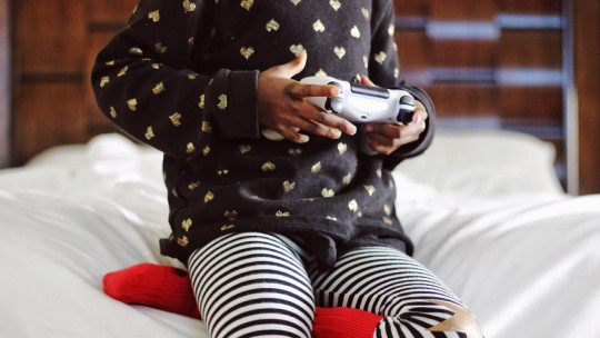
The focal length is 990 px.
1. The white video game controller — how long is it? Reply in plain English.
Probably 0.15 meters.
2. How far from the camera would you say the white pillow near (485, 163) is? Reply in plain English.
It's roughly 2.18 meters from the lens.
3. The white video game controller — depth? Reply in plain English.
Roughly 1.25 meters from the viewpoint.
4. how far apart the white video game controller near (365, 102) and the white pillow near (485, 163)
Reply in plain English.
Best guess: 0.99 meters.
